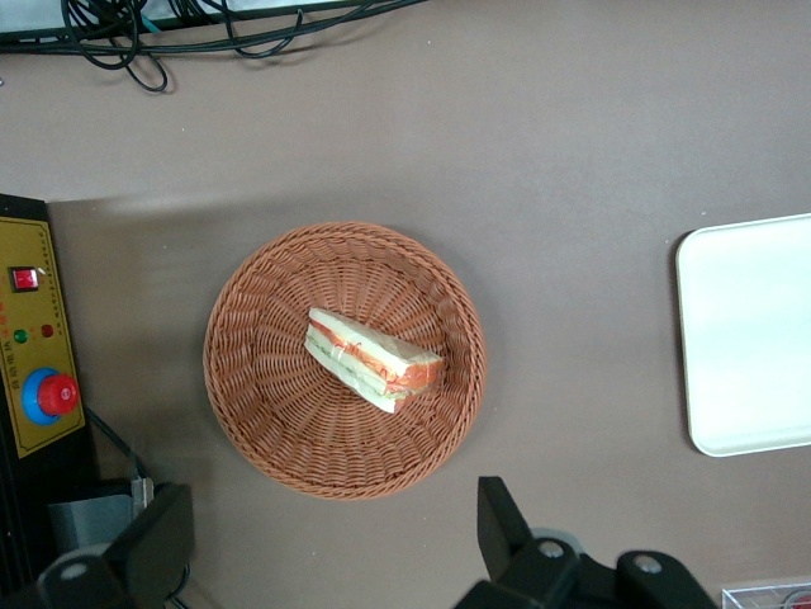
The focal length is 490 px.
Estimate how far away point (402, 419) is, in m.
0.56
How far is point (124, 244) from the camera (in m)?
0.55
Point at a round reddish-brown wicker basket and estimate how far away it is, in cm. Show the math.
Location: (288, 415)
Opposite edges: (206, 370), (484, 351)
Span in the image = sqrt((484 - 206)^2 + (370 - 351)^2) = 279 px
Real span: about 28.7 cm
Depth = focal length * real span / span in the image = 490 * 28.7 / 279 = 50.4 cm
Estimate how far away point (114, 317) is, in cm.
55.9
